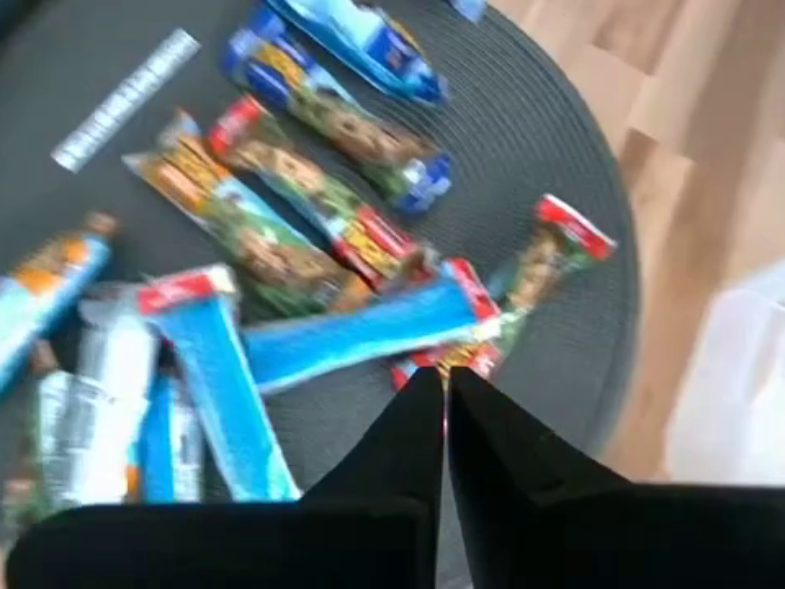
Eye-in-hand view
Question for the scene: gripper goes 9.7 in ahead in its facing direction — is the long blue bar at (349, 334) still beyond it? Nope.
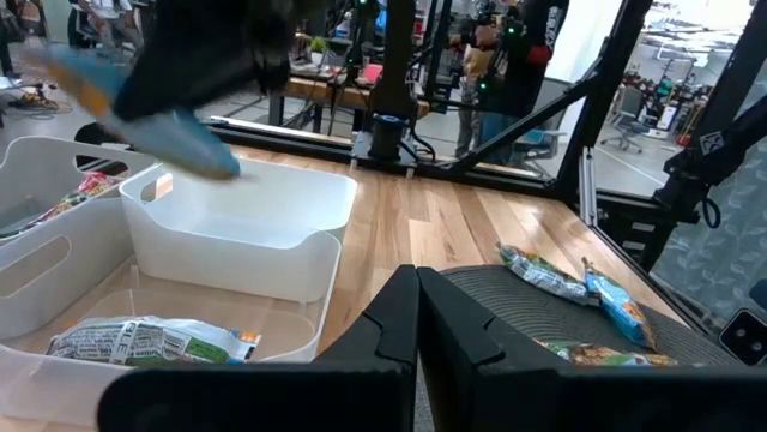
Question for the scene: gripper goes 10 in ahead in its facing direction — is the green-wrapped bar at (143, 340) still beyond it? Nope.
